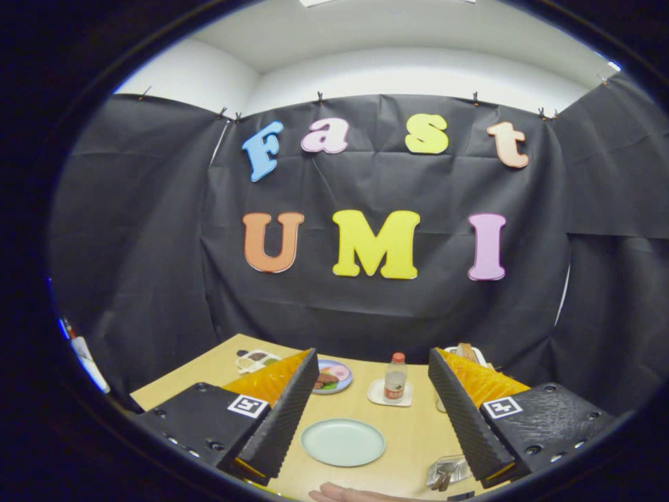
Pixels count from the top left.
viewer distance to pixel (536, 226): 64.6 cm
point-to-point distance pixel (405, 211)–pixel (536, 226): 59.2 cm
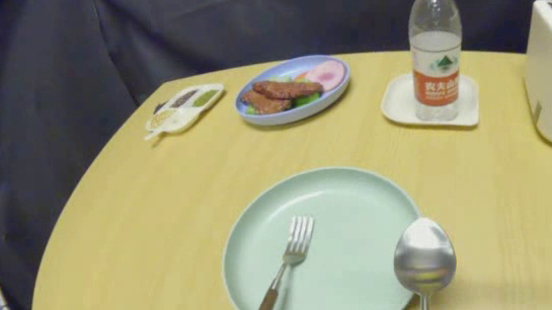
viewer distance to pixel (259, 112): 53.0 cm
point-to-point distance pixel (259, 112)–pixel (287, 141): 8.0 cm
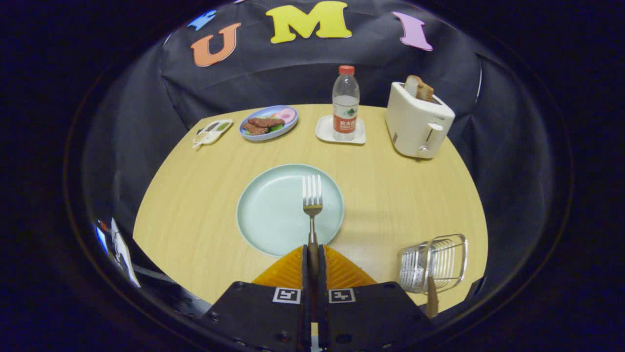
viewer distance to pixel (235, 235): 26.9 cm
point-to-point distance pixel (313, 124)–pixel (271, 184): 28.0 cm
